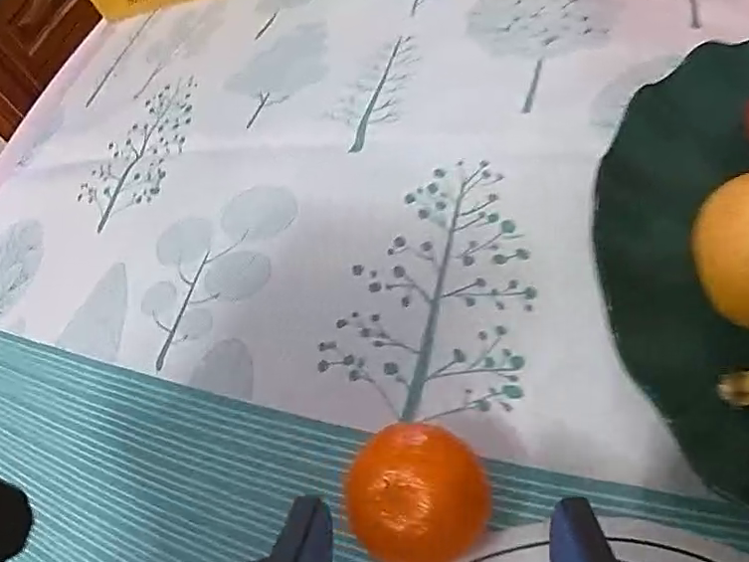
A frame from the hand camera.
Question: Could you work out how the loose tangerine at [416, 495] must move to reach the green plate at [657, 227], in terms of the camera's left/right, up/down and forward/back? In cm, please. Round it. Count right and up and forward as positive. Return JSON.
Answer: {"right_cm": 9, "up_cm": 9, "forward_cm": 4}

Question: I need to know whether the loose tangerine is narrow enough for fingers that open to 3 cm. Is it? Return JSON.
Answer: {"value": false}

